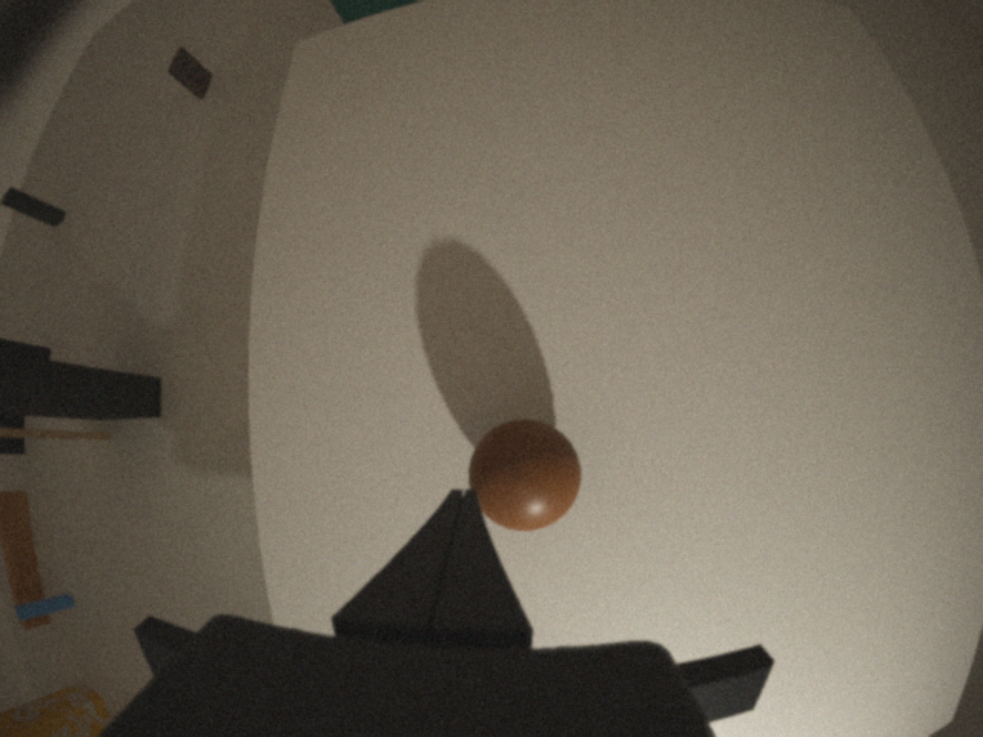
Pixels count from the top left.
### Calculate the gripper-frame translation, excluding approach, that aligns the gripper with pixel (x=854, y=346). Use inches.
right: 11.3 inches, up: 2.1 inches

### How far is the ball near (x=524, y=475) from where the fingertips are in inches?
3.7 inches

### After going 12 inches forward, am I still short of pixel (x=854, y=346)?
no

